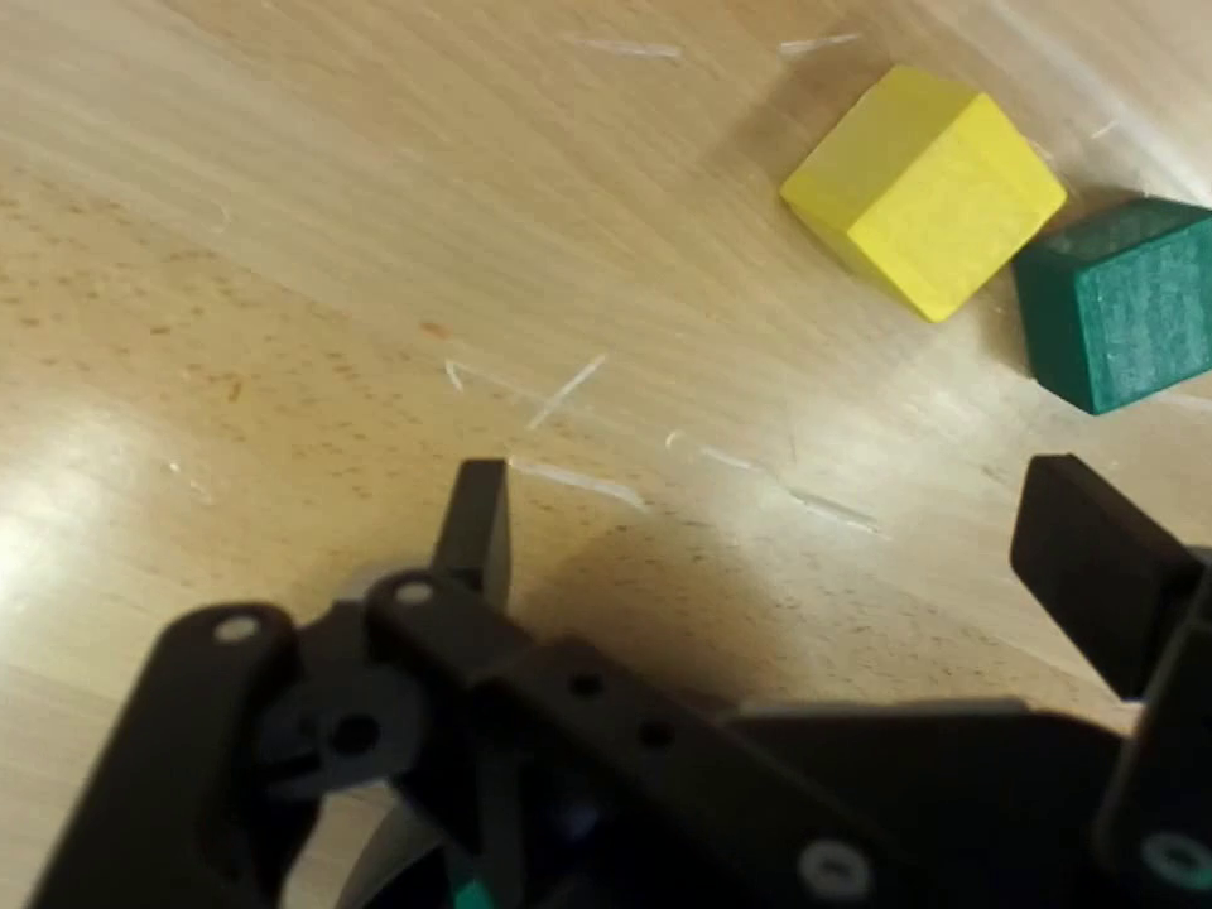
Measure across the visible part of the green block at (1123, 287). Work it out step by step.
Real span ≈ 4.7 cm
Edges: (1095, 214), (1163, 388)
Span in the image = sqrt((1163 - 1095)^2 + (388 - 214)^2) = 187 px
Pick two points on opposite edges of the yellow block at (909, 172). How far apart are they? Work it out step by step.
Real span ≈ 5.1 cm
Edges: (849, 113), (1001, 264)
Span in the image = sqrt((1001 - 849)^2 + (264 - 113)^2) = 214 px
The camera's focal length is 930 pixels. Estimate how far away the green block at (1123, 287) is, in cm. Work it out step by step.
Distance = focal length * real span / span in the image = 930 * 4.7 / 187 = 23.4 cm
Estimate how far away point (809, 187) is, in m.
0.22
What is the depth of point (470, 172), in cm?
21.6
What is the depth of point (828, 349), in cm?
24.7
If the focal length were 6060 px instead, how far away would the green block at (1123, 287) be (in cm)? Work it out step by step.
Distance = focal length * real span / span in the image = 6060 * 4.7 / 187 = 152.3 cm
